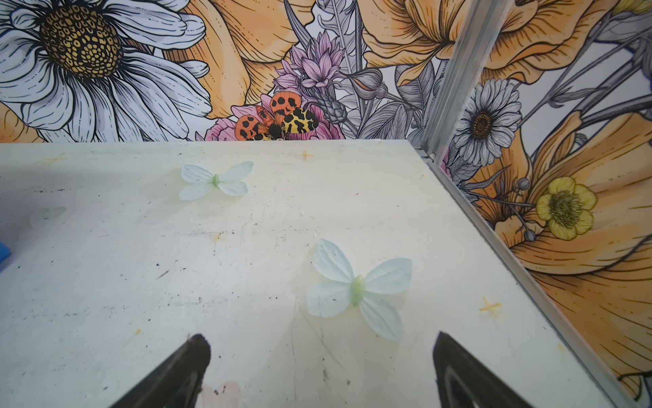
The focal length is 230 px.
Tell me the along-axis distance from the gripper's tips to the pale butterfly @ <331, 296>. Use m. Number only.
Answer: 0.095
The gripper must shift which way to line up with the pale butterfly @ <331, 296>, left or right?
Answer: right
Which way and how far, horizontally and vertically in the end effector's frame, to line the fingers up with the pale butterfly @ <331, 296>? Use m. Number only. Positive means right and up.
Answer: 0.013, -0.071
